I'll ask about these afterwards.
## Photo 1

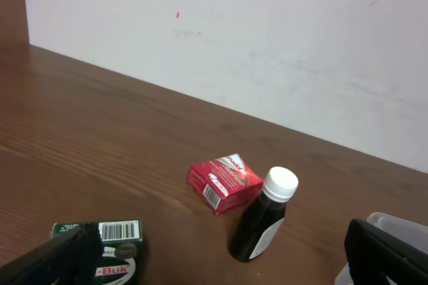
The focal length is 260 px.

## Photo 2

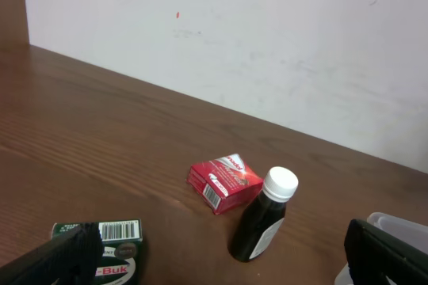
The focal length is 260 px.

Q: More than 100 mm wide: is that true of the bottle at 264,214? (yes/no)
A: No.
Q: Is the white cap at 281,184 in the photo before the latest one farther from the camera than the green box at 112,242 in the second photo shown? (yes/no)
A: Yes.
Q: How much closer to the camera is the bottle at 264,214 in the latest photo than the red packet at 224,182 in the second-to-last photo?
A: 77 mm.
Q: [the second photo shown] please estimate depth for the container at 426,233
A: Around 255 mm.
